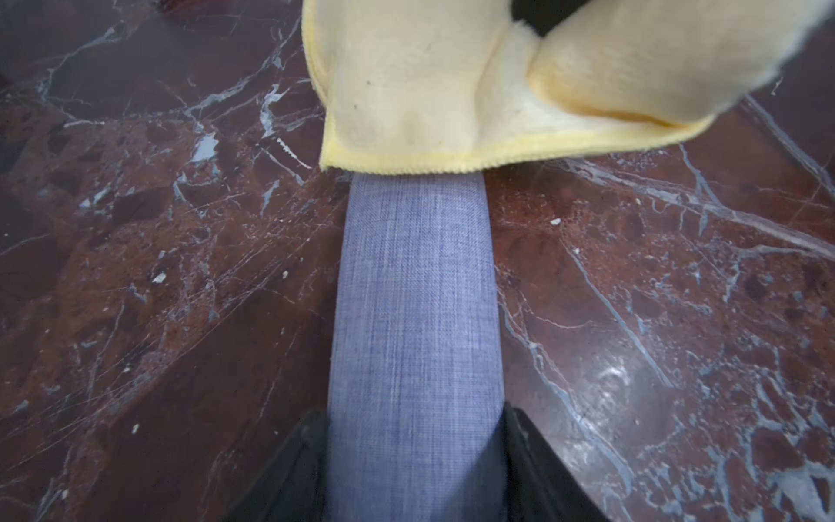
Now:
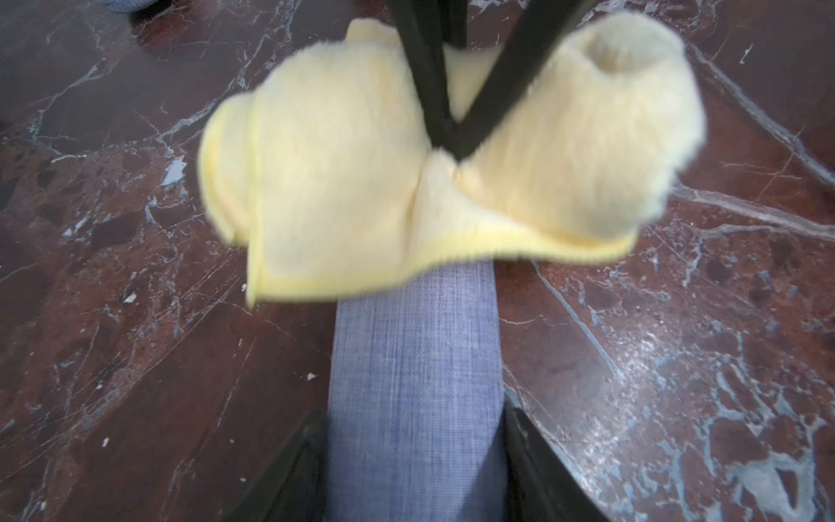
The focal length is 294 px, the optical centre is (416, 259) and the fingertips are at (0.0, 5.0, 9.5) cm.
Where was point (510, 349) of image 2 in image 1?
[562, 352]
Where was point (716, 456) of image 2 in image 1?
[757, 462]
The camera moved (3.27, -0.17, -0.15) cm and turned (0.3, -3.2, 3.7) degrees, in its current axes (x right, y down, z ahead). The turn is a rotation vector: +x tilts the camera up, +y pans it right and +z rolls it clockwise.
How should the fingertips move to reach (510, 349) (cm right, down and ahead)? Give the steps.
Match in image 1: (562, 352)
Lens distortion: small
Corrected for the turn = (562, 352) rotated by (-0.3, 3.2, -3.7) degrees = (589, 346)
Disparity in x = 589 - 510 = 79 px
Pixels from centre = 589 - 416 = 173 px
Depth = (focal length * move right - pixels from centre * move ahead) / disparity = (294 * 3.27 - 173 * (-0.15)) / 79 = (961.38 - (-25.95)) / 79 = 987.33 / 79 = 12.5 cm
Right of the camera: about 4.0 cm
Down from the camera: about 3.6 cm
Offset = (right, down, depth) - fingertips = (4.0, 3.6, 12.5) - (0.0, 5.0, 9.5) = (4.0, -1.4, 3.0) cm
If I closed now, would that point be between the fingertips? no
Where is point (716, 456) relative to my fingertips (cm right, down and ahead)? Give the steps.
Match in image 1: (757, 462)
Lens distortion: small
Corrected for the turn = (757, 462) rotated by (-0.3, 3.2, -3.7) degrees = (813, 454)
Disparity in x = 813 - 716 = 97 px
Pixels from centre = 813 - 416 = 397 px
Depth = (focal length * move right - pixels from centre * move ahead) / disparity = (294 * 3.27 - 397 * (-0.15)) / 97 = (961.38 - (-59.55)) / 97 = 1020.93 / 97 = 10.5 cm
Right of the camera: about 10.8 cm
Down from the camera: about 6.6 cm
Offset = (right, down, depth) - fingertips = (10.8, 6.6, 10.5) - (0.0, 5.0, 9.5) = (10.8, 1.6, 1.0) cm
If I closed now, would that point be between the fingertips? no
